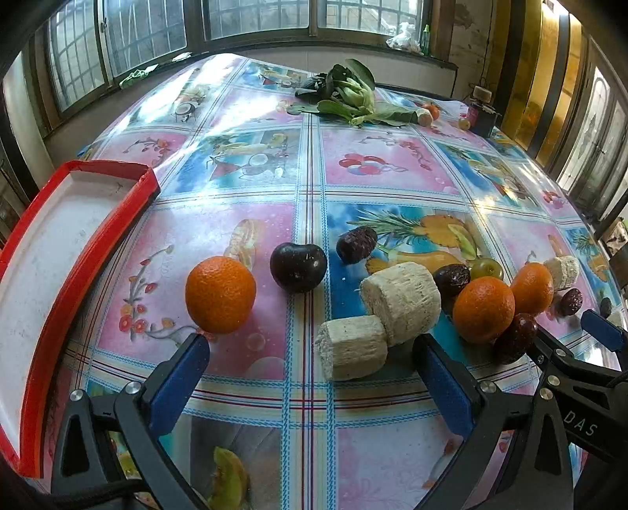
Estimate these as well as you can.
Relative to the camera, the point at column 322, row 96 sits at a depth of 31.7 centimetres.
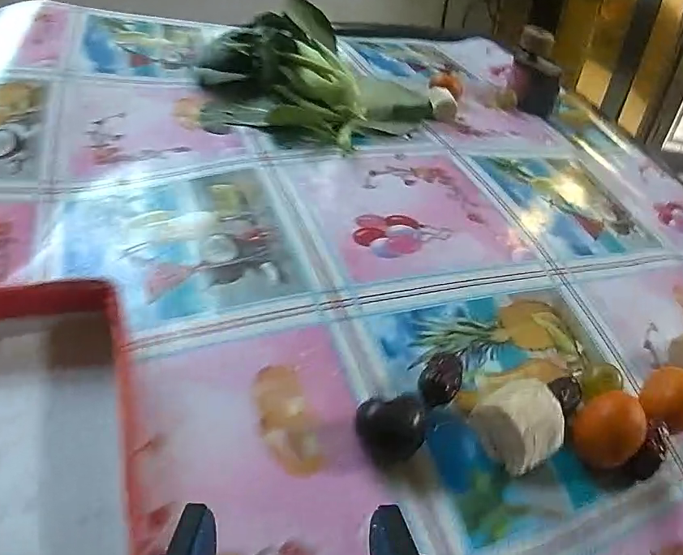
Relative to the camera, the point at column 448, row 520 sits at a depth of 17.8 centimetres.
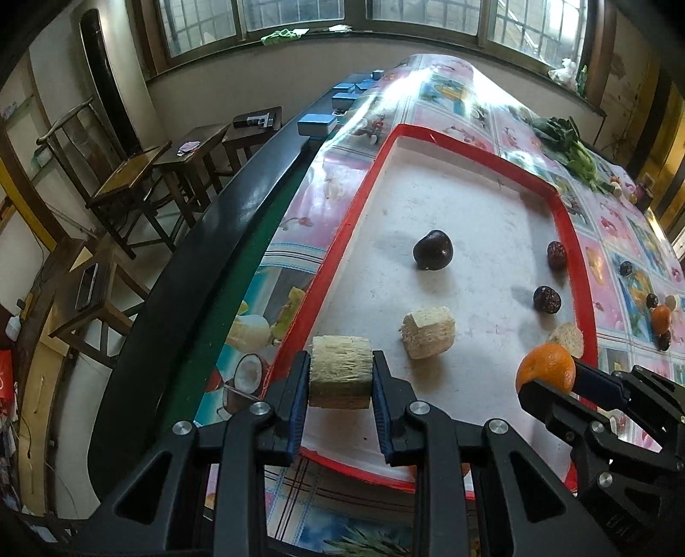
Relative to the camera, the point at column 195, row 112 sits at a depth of 117.5 centimetres.
